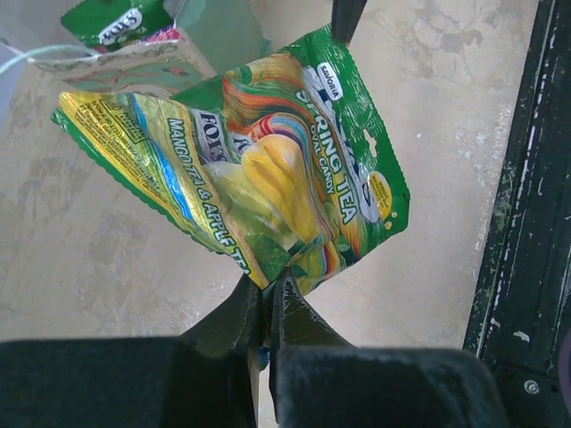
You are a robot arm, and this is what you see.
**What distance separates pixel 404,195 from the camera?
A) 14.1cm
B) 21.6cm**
B

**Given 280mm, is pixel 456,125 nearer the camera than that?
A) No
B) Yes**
A

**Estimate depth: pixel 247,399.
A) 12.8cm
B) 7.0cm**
B

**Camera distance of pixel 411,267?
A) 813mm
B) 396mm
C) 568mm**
B

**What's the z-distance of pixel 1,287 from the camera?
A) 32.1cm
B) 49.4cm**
B

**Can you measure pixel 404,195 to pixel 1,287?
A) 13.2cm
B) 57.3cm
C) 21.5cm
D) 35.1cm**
B

